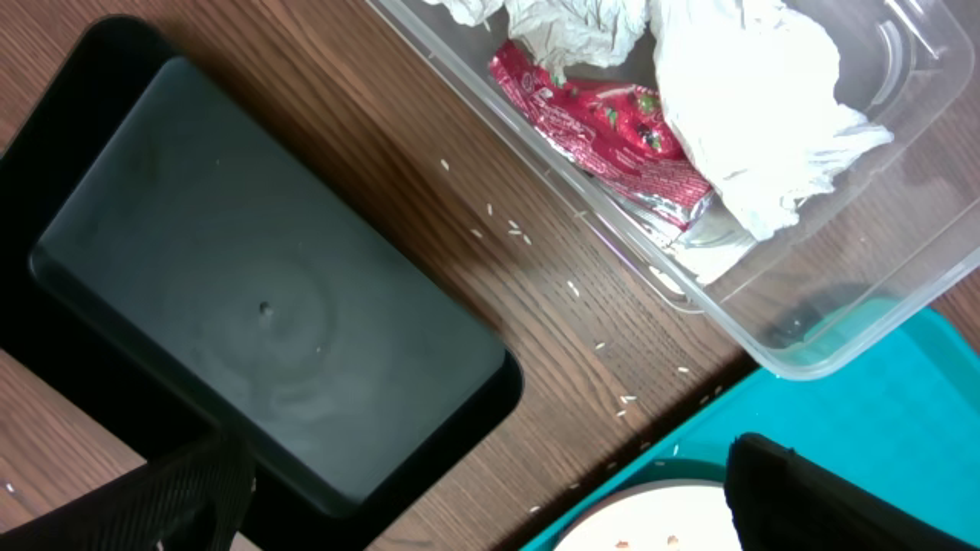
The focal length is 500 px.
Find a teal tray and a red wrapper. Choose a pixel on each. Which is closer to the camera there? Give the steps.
Teal tray: pixel (879, 421), depth ≈ 28.9 cm
Red wrapper: pixel (597, 120), depth ≈ 23.3 cm
Compare the depths: 23.3 < 28.9
Closer: red wrapper
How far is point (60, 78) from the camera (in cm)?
23.3
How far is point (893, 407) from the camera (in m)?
0.29
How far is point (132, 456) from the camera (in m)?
0.32
